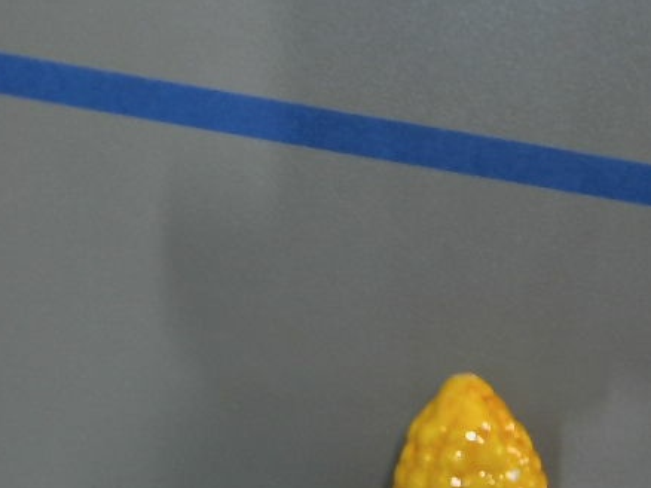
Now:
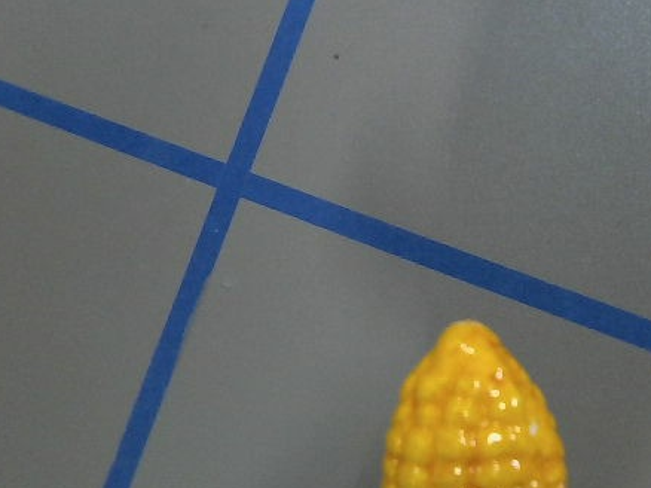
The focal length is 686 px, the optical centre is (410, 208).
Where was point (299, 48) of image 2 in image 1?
out of view
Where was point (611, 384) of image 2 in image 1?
[453, 235]
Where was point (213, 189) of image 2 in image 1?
out of view
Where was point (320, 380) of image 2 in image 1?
[56, 311]
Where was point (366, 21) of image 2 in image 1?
out of view
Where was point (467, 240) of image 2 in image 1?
[219, 73]
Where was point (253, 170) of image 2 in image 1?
out of view
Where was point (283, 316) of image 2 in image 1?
out of view
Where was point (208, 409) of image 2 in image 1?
out of view
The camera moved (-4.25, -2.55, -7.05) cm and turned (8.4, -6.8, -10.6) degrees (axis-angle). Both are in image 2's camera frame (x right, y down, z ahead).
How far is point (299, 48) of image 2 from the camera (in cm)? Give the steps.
Same point in image 1: out of view, so can't triangulate
Depth by eye ≈ 26.0 cm
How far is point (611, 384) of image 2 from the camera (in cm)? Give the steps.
Same point in image 1: (453, 235)
Lens distortion: small
Corrected for the turn = (453, 235) rotated by (-8.4, 6.8, 10.6) degrees = (521, 353)
Parallax in x = 521 - 611 = -90 px
Pixels from centre = 521 - 410 = 111 px
Depth = (focal length · move right - pixels from centre · move ahead) / parallax = (686 · (-4.25) - 111 · (-7.05)) / (-90) = (-2915.5 - (-782.55)) / (-90) = -2132.95 / (-90) = 23.7 cm
